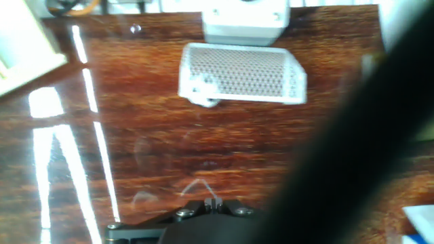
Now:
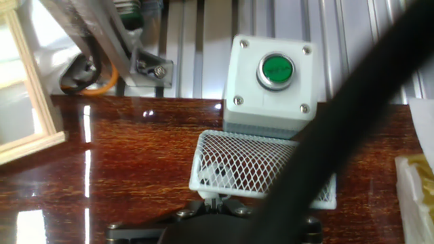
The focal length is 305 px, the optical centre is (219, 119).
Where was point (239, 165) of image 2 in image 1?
[224, 74]
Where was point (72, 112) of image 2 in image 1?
[64, 34]
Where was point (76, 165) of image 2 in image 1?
[79, 84]
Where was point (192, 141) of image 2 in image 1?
[178, 55]
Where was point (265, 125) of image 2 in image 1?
[244, 34]
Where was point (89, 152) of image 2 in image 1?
[87, 70]
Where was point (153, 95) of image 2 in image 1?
[136, 11]
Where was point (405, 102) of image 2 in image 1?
[377, 2]
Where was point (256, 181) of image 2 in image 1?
[240, 86]
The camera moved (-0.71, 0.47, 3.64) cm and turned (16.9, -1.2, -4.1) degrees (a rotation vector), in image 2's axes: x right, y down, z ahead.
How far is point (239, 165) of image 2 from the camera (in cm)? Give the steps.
Same point in image 1: (224, 74)
Lens distortion: small
Corrected for the turn = (224, 74) rotated by (-16.9, 1.2, 4.1) degrees = (230, 165)
Shift in x = 230 - 239 = -9 px, too small to triangulate
Estimated depth ≈ 24.8 cm
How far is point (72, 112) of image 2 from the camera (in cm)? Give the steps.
Same point in image 1: (64, 34)
Lens distortion: small
Corrected for the turn = (64, 34) rotated by (-16.9, 1.2, 4.1) degrees = (81, 116)
Shift in x = 81 - 72 = 9 px, too small to triangulate
Estimated depth ≈ 30.6 cm
